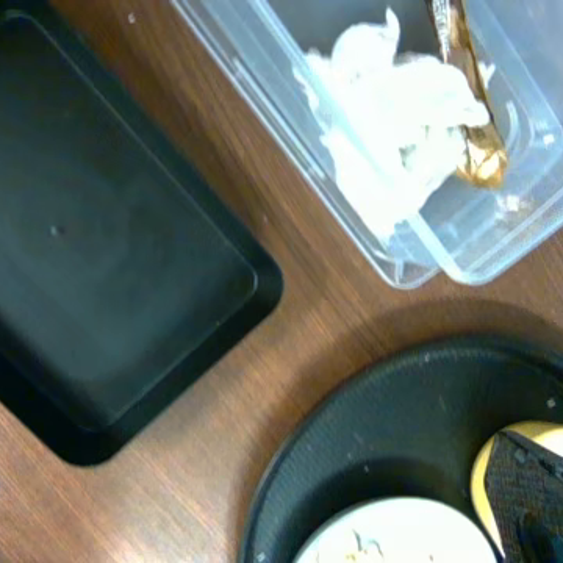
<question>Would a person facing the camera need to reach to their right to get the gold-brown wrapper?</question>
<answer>No.</answer>
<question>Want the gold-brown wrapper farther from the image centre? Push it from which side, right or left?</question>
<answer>Left.</answer>
